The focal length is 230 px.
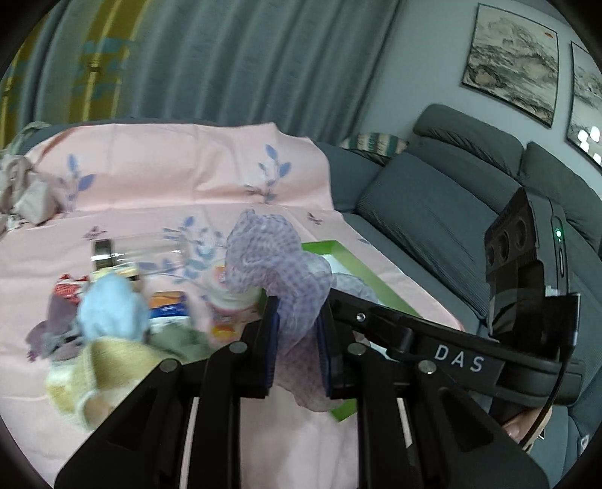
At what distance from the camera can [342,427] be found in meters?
0.213

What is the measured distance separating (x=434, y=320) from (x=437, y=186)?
541mm

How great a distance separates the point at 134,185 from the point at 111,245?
279mm

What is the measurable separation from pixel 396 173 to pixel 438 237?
0.326 metres

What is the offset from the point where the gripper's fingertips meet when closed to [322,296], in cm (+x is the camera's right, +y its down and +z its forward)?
(0.9, -1.3, -2.9)

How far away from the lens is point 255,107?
93.8 centimetres

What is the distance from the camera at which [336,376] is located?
0.214 ft

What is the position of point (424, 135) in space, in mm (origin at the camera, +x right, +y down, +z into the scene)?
(582, -526, 897)

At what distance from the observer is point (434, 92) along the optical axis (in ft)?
3.089

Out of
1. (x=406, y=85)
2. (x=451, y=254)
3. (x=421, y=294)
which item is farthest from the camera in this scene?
(x=406, y=85)

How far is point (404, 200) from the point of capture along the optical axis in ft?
2.607

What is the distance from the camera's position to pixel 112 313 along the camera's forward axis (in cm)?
17.8

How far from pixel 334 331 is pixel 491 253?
0.139 m

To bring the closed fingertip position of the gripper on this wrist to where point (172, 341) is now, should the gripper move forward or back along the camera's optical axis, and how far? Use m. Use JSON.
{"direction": "forward", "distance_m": 0.084}

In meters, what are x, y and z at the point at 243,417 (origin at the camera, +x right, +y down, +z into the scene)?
(-0.064, 0.188, 0.197)

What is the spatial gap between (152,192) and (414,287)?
739mm

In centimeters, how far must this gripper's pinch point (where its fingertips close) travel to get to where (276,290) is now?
2.9

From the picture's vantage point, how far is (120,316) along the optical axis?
184mm

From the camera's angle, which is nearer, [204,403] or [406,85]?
[204,403]

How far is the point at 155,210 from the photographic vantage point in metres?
0.467

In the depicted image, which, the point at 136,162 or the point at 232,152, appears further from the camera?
the point at 232,152

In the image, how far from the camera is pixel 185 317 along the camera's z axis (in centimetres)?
24.1

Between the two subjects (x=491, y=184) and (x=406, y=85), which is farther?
(x=406, y=85)

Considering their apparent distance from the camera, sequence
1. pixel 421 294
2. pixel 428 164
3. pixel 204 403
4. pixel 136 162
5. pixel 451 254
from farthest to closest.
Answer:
1. pixel 428 164
2. pixel 451 254
3. pixel 421 294
4. pixel 136 162
5. pixel 204 403

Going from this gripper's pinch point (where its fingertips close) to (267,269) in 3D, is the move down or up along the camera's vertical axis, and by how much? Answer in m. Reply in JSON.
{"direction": "up", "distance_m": 0.024}

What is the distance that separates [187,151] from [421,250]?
781mm

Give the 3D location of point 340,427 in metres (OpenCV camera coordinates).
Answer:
(0.046, 0.218, 0.212)
